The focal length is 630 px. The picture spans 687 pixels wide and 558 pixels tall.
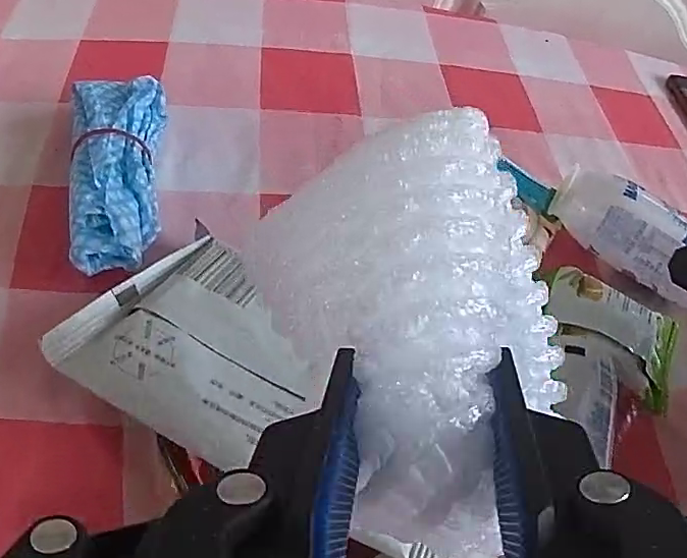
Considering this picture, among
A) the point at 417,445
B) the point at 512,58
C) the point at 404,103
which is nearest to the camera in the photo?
the point at 417,445

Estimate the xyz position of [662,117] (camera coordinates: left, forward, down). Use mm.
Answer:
(-224, 392, -112)

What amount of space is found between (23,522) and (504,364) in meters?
0.183

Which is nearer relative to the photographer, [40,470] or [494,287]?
[494,287]

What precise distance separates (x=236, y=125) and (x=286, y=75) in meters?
0.051

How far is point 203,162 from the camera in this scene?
0.297 m

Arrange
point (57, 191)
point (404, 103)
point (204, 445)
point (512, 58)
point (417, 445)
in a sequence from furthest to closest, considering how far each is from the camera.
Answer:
point (512, 58) > point (404, 103) > point (57, 191) > point (204, 445) > point (417, 445)

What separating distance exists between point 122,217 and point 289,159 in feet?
0.333

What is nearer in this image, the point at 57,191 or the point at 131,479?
the point at 131,479

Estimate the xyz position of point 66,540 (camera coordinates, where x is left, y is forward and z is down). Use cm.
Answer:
(3.7, 7.1, 3.4)

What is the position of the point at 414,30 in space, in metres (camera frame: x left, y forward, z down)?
(-0.045, 0.390, -0.164)

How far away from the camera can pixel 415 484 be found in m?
0.108

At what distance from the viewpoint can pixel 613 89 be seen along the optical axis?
15.69 inches

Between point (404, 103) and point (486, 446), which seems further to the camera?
point (404, 103)

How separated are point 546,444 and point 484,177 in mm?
53

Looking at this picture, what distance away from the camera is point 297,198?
0.443 ft

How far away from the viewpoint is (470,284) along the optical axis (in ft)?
0.363

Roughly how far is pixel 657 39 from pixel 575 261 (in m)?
0.289

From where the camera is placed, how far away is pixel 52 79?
309 millimetres

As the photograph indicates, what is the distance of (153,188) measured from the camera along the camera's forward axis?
26.2 centimetres

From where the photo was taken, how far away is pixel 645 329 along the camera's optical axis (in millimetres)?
253

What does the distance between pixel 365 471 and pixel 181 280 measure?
13.5 centimetres

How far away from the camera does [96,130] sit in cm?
24.9
